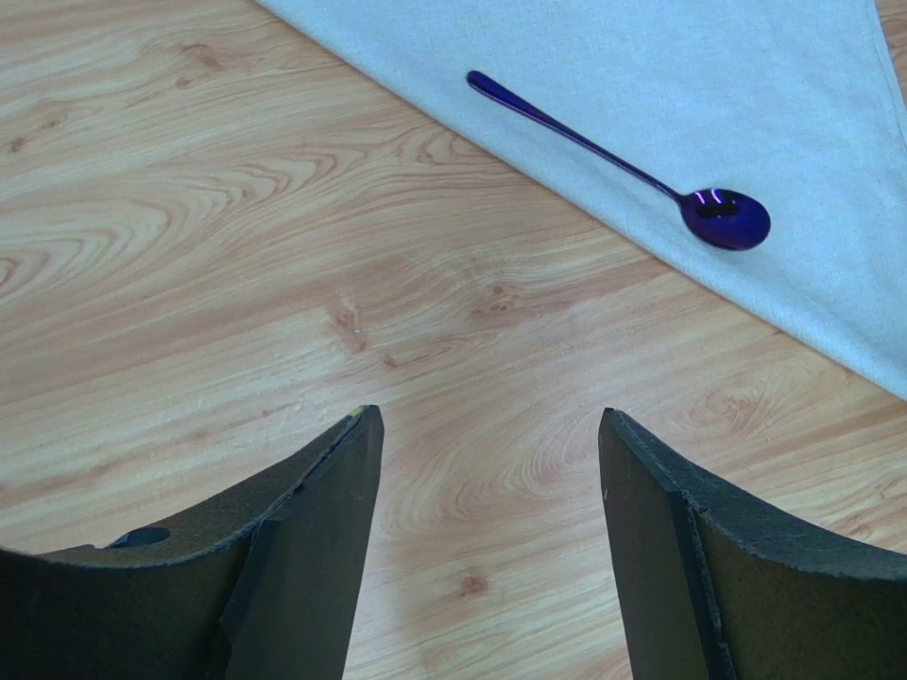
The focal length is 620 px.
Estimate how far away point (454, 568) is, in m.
0.36
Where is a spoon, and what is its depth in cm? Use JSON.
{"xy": [726, 218], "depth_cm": 38.8}
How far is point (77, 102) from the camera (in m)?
0.35
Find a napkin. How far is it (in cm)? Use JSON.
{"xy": [734, 91], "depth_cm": 40.7}
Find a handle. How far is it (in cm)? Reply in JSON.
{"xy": [487, 86], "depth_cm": 38.2}
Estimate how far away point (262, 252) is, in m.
0.36
